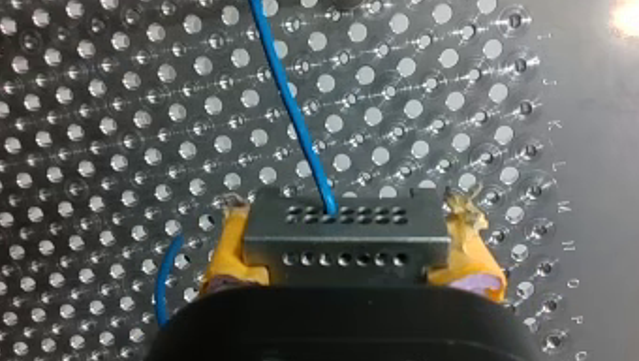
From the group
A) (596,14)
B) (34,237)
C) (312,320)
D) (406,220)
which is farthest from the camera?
(34,237)

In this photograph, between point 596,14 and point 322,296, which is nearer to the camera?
point 322,296

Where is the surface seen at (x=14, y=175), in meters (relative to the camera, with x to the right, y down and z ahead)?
(-0.172, -0.002, 0.330)

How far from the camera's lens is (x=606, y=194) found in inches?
11.35

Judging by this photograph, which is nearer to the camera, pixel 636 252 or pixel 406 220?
pixel 406 220

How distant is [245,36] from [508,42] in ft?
0.43

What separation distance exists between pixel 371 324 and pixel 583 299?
263 mm

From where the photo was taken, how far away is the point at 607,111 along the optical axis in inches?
11.04

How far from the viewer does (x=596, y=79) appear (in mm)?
279

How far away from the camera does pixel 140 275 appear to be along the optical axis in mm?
329

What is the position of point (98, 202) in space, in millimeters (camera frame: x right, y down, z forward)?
(-124, 12, 325)

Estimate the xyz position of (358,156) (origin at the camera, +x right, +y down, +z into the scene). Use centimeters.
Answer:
(2.0, -1.2, 29.7)

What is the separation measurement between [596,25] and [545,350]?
17.6 cm

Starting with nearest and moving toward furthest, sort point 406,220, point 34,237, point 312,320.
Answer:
point 312,320, point 406,220, point 34,237

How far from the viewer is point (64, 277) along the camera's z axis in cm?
33.9

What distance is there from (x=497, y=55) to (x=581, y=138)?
6.1 cm

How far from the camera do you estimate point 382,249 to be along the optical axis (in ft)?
0.38

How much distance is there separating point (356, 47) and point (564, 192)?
133mm

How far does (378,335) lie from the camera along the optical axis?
8.0 centimetres

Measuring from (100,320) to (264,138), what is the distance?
0.496 feet

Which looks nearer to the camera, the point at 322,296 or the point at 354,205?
the point at 322,296

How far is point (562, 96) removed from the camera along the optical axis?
0.28 metres

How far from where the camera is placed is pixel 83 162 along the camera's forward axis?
32.1 cm
